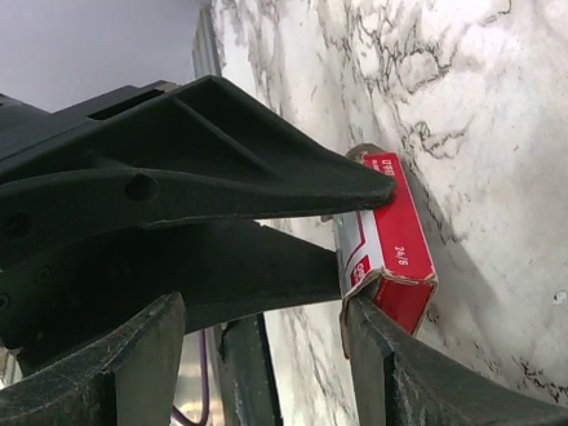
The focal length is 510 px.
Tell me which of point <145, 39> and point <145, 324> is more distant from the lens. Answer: Point <145, 39>
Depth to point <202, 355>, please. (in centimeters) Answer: About 52.2 cm
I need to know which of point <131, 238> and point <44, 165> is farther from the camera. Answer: Point <131, 238>
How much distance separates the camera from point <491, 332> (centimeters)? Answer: About 14.2 cm
